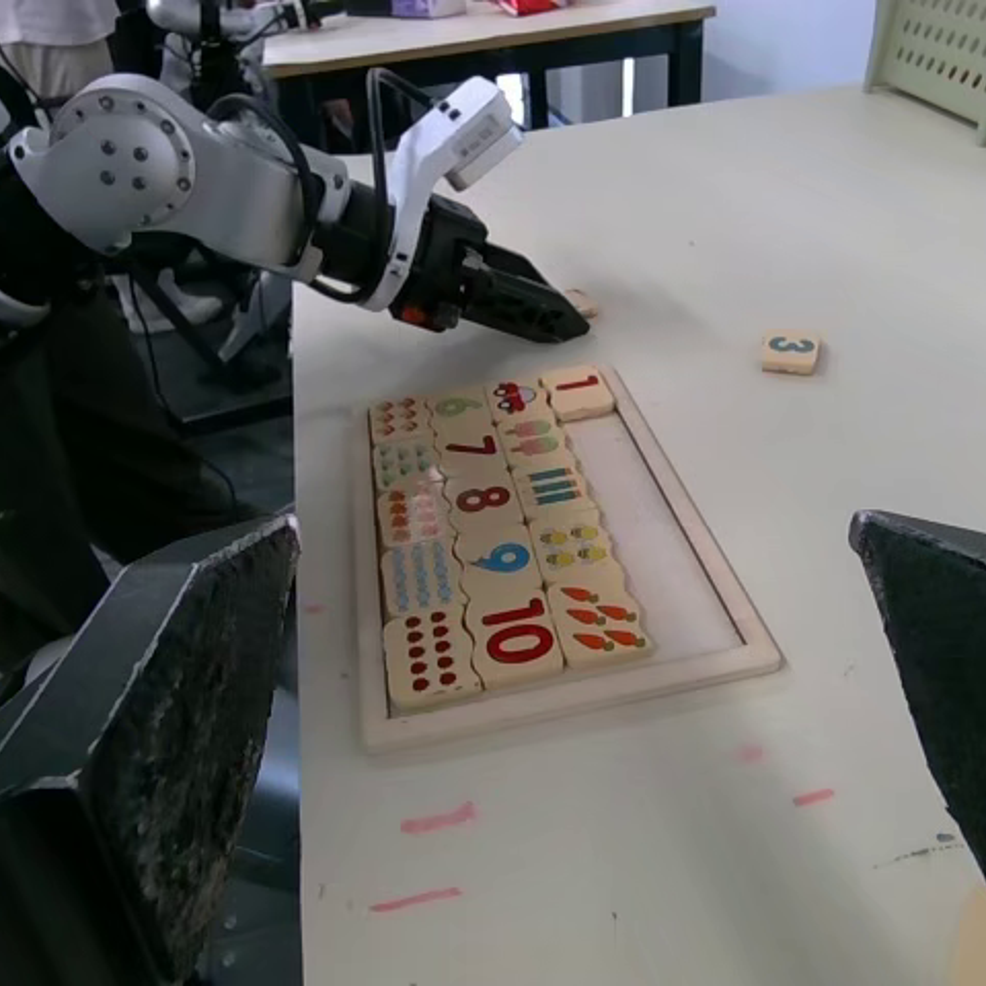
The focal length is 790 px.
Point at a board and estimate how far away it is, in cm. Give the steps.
Pixel: (592, 491)
Edge pixels: (356, 581), (695, 508)
Size in pixels = √((695 - 356)² + (581 - 508)²) = 347 px
Real size ≈ 13.2 cm
Distance = focal length × real size / size in pixels = 790 × 13.2 / 347 = 30.1 cm
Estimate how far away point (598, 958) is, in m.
0.18
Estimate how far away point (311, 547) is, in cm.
31.7
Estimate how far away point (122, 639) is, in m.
0.07
